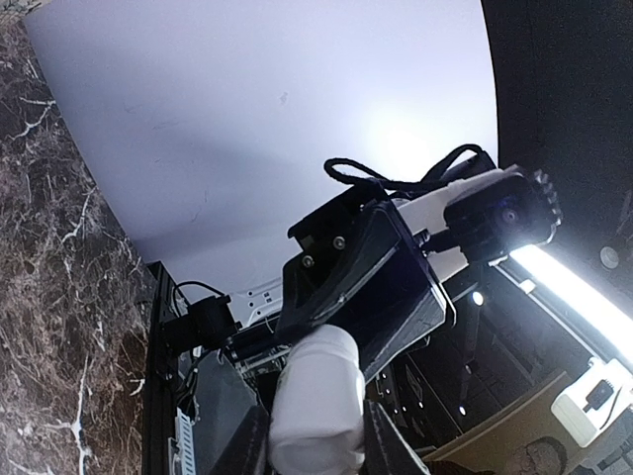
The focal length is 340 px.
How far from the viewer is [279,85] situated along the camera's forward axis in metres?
0.616

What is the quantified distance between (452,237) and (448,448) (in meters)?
2.563

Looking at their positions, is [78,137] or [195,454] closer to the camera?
[195,454]

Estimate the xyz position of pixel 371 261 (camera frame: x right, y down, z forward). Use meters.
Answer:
(0.028, 0.010, 0.150)

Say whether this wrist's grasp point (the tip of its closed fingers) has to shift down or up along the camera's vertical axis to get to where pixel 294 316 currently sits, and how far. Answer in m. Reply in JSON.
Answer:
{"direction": "up", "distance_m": 0.025}

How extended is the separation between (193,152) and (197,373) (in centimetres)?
43.1

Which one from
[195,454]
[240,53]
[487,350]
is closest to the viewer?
[195,454]

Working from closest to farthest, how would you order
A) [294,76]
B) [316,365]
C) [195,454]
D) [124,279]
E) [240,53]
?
[316,365] → [195,454] → [124,279] → [240,53] → [294,76]

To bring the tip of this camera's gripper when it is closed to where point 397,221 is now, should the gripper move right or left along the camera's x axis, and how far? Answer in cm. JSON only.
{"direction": "right", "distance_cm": 4.4}

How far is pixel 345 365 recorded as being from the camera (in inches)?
3.93

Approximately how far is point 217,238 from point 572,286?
769 mm

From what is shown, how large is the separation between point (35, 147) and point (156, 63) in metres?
0.283

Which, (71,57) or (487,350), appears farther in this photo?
(487,350)

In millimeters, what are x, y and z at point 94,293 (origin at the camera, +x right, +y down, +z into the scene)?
(-297, 76, 405)

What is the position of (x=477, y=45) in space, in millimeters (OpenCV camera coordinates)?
(415, -476, 668)

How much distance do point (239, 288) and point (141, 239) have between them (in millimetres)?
264

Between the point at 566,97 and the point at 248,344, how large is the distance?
7.932ft

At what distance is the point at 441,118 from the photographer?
741 mm

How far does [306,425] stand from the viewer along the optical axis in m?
0.076

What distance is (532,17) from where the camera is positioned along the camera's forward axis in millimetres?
1577

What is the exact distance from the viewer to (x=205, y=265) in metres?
0.760

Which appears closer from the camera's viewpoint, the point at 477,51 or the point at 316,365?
the point at 316,365

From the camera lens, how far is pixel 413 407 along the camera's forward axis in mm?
5443

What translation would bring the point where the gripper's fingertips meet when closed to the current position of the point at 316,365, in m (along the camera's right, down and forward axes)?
(0.000, -0.016, 0.006)

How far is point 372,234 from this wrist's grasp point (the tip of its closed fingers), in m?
0.090

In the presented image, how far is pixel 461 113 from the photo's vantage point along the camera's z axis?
748 mm

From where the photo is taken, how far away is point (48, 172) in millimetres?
378
